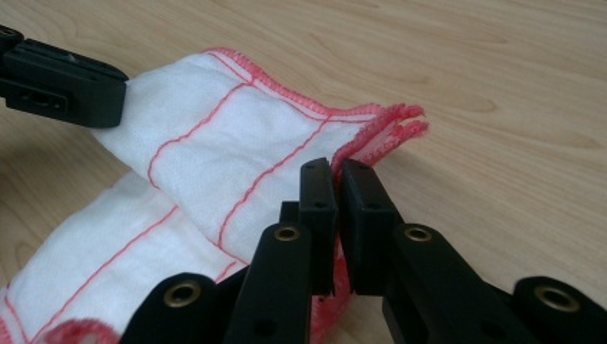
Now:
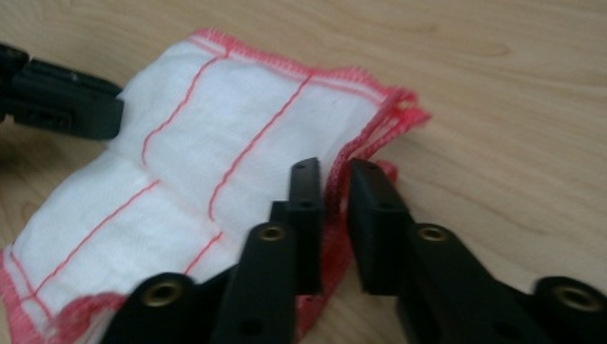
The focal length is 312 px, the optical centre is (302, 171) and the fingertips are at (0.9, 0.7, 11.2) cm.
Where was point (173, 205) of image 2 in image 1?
[172, 250]
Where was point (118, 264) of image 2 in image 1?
[113, 315]
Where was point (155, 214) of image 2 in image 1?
[150, 262]
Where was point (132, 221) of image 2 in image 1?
[128, 269]
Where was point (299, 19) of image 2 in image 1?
[298, 63]
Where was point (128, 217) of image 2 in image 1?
[124, 264]
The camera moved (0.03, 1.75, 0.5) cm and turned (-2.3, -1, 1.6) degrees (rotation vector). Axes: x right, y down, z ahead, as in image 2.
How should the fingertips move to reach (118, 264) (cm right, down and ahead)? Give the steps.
Same point in image 1: (113, 315)
Lens distortion: small
Without the rotation = (113, 315) rotated by (2.3, 1, -1.6) degrees = (127, 304)
Parallax in y = 304 - 264 = 40 px
Pixels from centre = 304 - 171 = 133 px
Depth = (focal length * move down - pixels from centre * move ahead) / parallax = (312 * 1.75 - 133 * 0.5) / 40 = (546 - 66.5) / 40 = 479.5 / 40 = 12.0 cm
Right of the camera = (x - centre x) * depth / focal length = (118 - 302) * 12.0 / 312 = -7.1 cm
Down from the camera = (y - centre y) * depth / focal length = (264 - 171) * 12.0 / 312 = 3.6 cm
Offset = (right, down, depth) - fingertips = (-7.1, 3.6, 12.0) - (0.9, 0.7, 11.2) = (-8.0, 2.9, 0.8) cm
Between the fingers? no
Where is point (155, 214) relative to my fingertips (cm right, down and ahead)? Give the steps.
Same point in image 1: (150, 262)
Lens distortion: small
Without the rotation = (150, 262) rotated by (2.3, 1, -1.6) degrees = (161, 252)
Parallax in y = 252 - 214 = 38 px
Pixels from centre = 252 - 171 = 81 px
Depth = (focal length * move down - pixels from centre * move ahead) / parallax = (312 * 1.75 - 81 * 0.5) / 38 = (546 - 40.5) / 38 = 505.5 / 38 = 13.3 cm
Right of the camera = (x - centre x) * depth / focal length = (155 - 302) * 13.3 / 312 = -6.3 cm
Down from the camera = (y - centre y) * depth / focal length = (214 - 171) * 13.3 / 312 = 1.8 cm
Offset = (right, down, depth) - fingertips = (-6.3, 1.8, 13.3) - (0.9, 0.7, 11.2) = (-7.2, 1.1, 2.1) cm
Between the fingers? no
